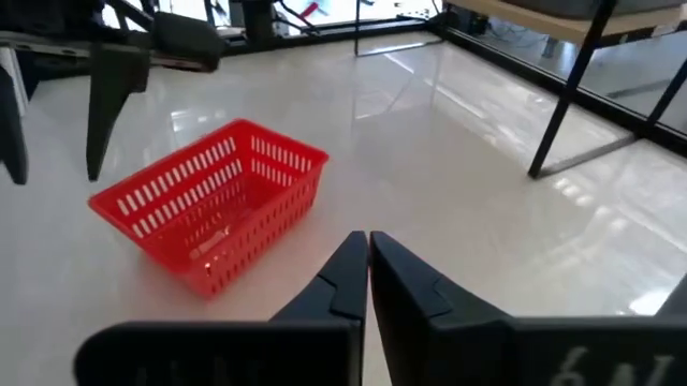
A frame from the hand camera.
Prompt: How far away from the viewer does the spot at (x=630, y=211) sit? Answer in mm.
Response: Approx. 328mm.

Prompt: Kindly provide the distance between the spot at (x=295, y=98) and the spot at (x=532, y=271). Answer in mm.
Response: Approx. 377mm.

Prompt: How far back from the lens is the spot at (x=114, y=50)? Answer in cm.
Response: Approx. 19.0cm.

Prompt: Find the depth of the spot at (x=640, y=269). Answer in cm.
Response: Approx. 27.4cm.

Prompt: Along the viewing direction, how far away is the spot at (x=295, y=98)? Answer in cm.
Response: Approx. 50.8cm.

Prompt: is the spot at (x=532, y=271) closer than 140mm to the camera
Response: No.

